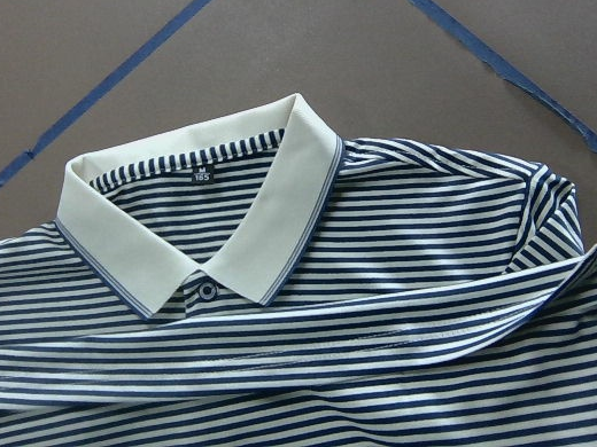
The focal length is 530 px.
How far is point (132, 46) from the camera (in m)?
0.382
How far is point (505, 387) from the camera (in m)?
0.267
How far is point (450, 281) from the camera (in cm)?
28.8
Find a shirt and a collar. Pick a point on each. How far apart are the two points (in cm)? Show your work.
Shirt: pixel (248, 277), depth ≈ 30.4 cm
Collar: pixel (140, 266), depth ≈ 31.6 cm
Offset in the image plane ≈ 6.6 cm
Depth offset = 31.6 − 30.4 = 1.2 cm
Total distance = √(offset in the image plane² + depth offset²) = √(6.6² + 1.2²) = 6.7 cm
